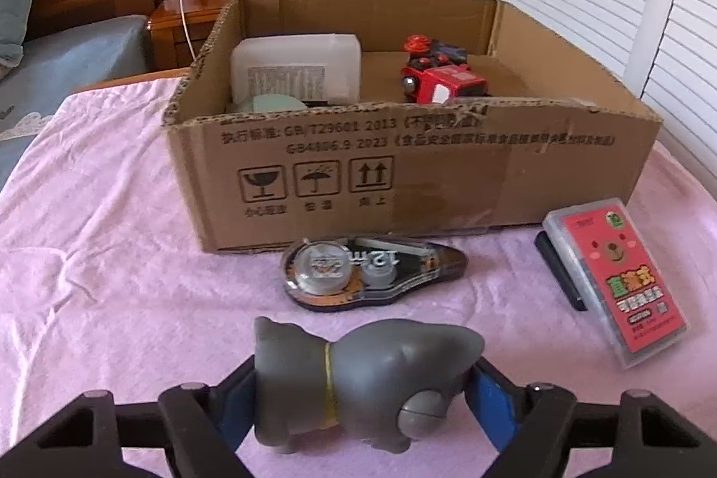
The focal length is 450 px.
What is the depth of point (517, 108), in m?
0.180
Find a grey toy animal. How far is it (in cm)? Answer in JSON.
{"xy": [388, 381], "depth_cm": 11.9}
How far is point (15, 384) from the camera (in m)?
0.153
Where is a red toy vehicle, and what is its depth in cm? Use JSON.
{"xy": [438, 74], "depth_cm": 26.5}
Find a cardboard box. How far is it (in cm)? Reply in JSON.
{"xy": [560, 136], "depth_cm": 19.5}
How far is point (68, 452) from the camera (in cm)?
6.0
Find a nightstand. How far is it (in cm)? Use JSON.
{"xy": [202, 7], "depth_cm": 73.1}
